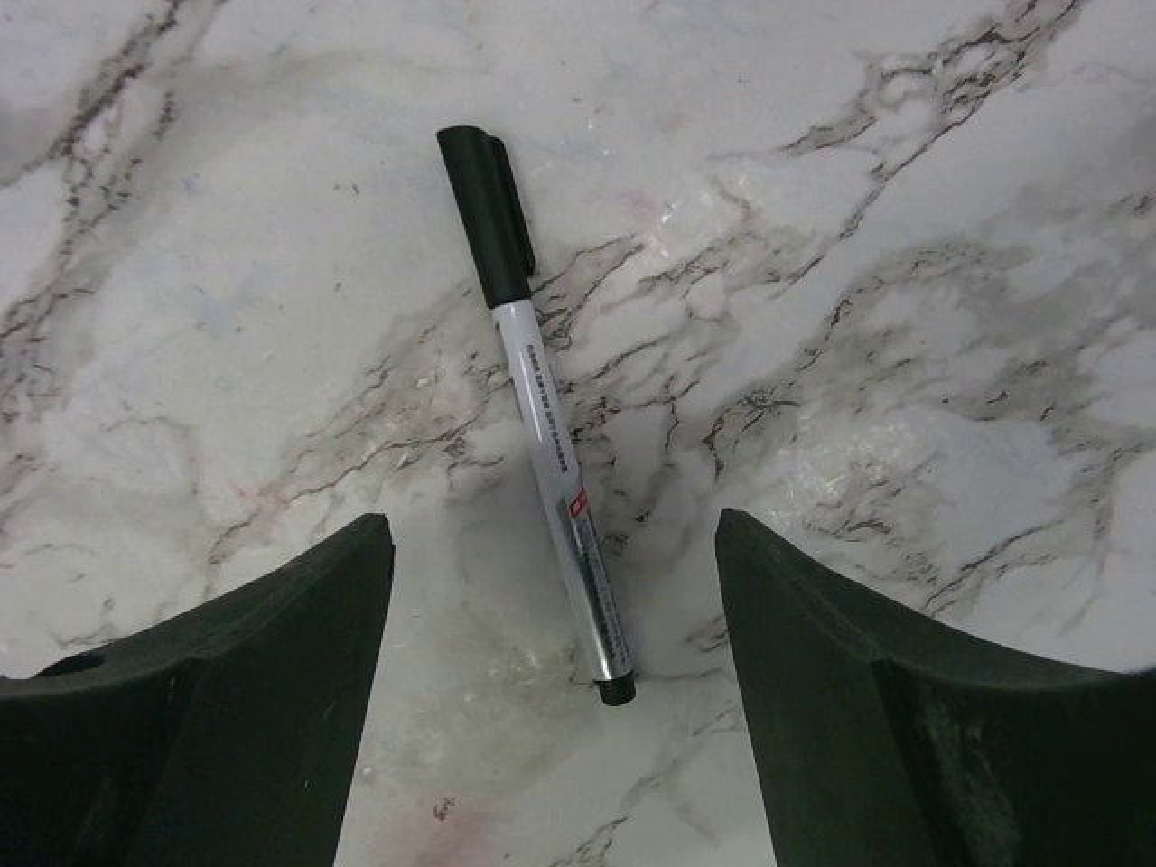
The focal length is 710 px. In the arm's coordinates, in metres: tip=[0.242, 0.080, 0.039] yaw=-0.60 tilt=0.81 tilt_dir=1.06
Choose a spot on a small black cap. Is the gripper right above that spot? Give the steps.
Small black cap: at (616, 690)
Going straight down, the gripper lands at: (565, 513)
Offset right in the image ~ 0.012 m
Offset up in the image ~ -0.044 m
Image right, in the arm's axes = (cos(yaw), sin(yaw)) = (cos(-0.60), sin(-0.60)) = (0.825, -0.565)
Image up, in the arm's axes = (-sin(yaw), cos(yaw)) = (0.565, 0.825)
Move = offset right * image right + offset up * image up = 0.012 * (0.825, -0.565) + (-0.044) * (0.565, 0.825) = (-0.015, -0.043) m
New position = tip + move = (0.242, 0.080) + (-0.015, -0.043) = (0.227, 0.037) m
Distance to move = sqrt((-0.015)**2 + (-0.043)**2) = 0.046 m
Lined up (within 0.02 m)? 0.046 >= 0.02, so no
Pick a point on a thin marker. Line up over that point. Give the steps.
Thin marker: at (475, 158)
Going straight down, the gripper lands at: (565, 513)
Offset right in the image ~ -0.020 m
Offset up in the image ~ 0.082 m
Image right, in the arm's axes = (cos(yaw), sin(yaw)) = (cos(-0.60), sin(-0.60)) = (0.825, -0.565)
Image up, in the arm's axes = (-sin(yaw), cos(yaw)) = (0.565, 0.825)
Move = offset right * image right + offset up * image up = -0.020 * (0.825, -0.565) + 0.082 * (0.565, 0.825) = (0.030, 0.079) m
New position = tip + move = (0.242, 0.080) + (0.030, 0.079) = (0.272, 0.159) m
Distance to move = sqrt(0.030**2 + 0.079**2) = 0.085 m
Lined up to begin with (within 0.02 m)? 0.085 >= 0.02, so no
